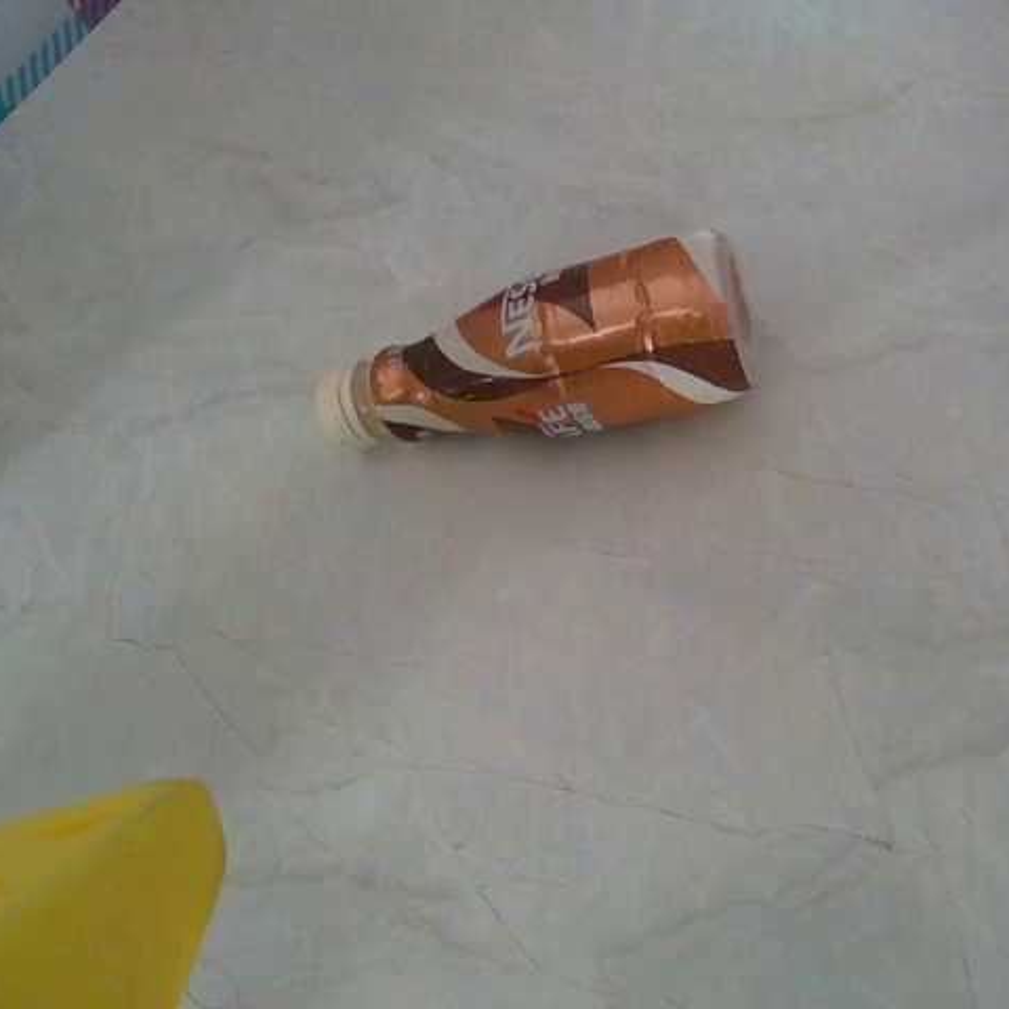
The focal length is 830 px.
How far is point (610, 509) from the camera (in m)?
0.300
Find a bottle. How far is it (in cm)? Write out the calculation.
Position in the image: (637, 335)
Edges: (513, 285), (553, 437)
Size in pixels = √((553 - 513)² + (437 - 285)²) = 157 px
True size ≈ 5.4 cm
Depth = focal length · true size / size in pixels = 830 · 5.4 / 157 = 28.5 cm
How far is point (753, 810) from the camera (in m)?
0.244
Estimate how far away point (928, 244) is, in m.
0.322
